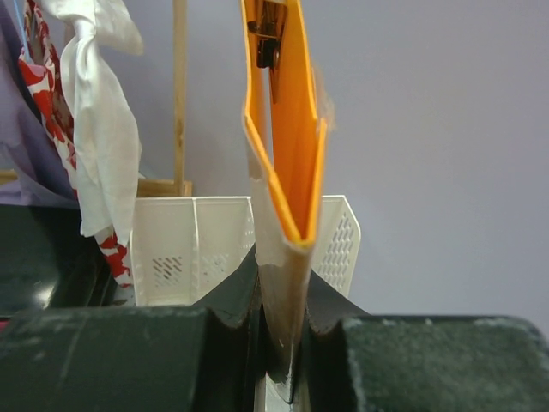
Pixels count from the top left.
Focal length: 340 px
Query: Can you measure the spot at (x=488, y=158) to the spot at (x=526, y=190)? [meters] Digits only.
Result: 0.057
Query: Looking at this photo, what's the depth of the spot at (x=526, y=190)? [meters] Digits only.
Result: 0.399
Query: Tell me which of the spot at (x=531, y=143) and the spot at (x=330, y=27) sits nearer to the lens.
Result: spot at (x=531, y=143)
